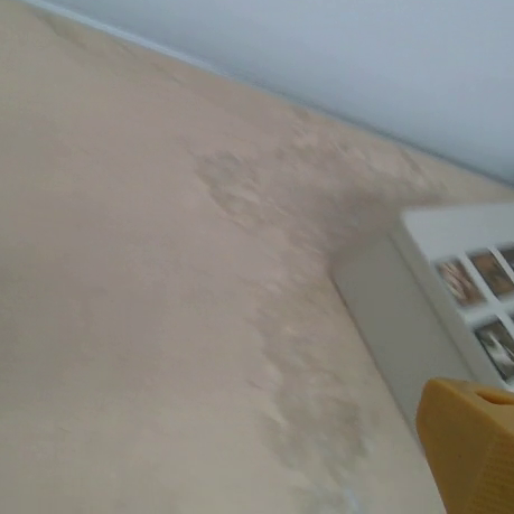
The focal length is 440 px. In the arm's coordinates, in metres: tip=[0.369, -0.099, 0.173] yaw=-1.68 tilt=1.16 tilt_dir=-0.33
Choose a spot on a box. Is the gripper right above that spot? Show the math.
Box: at (466, 301)
Going straight down, the gripper lands at: (47, 493)
Offset right in the image ≈ 0.239 m
Offset up in the image ≈ 0.118 m
Image right, in the arm's axes = (cos(yaw), sin(yaw)) = (cos(-1.68), sin(-1.68)) = (-0.109, -0.994)
Image up, in the arm's axes = (-sin(yaw), cos(yaw)) = (0.994, -0.109)
Move = offset right × image right + offset up × image up = 0.239 × (-0.109, -0.994) + 0.118 × (0.994, -0.109) = (0.091, -0.250) m
New position = tip + move = (0.369, -0.099) + (0.091, -0.250) = (0.460, -0.349) m
Distance to move = √(0.091² + (-0.250)²) = 0.266 m
Lined up (within 0.02 m)? 0.266 ≥ 0.02, so no
